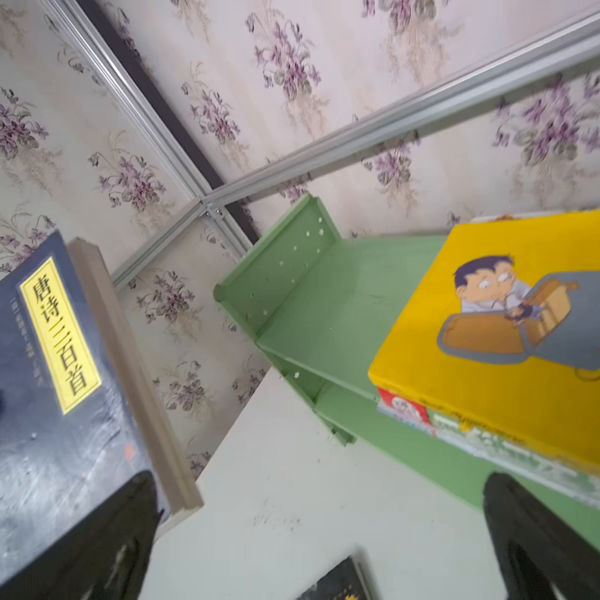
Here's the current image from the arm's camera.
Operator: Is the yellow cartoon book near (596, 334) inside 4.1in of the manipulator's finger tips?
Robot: no
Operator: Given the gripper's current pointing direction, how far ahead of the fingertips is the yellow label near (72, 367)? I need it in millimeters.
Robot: Something like 108mm.
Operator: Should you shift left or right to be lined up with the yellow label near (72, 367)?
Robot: Left, that's it.
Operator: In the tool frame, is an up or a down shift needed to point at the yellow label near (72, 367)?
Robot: It's down in the gripper's frame.
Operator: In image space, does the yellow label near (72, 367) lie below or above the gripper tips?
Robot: In the frame, the yellow label near (72, 367) is above the gripper tips.
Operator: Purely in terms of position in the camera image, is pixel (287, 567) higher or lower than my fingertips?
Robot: Pixel (287, 567) is lower in the camera image.
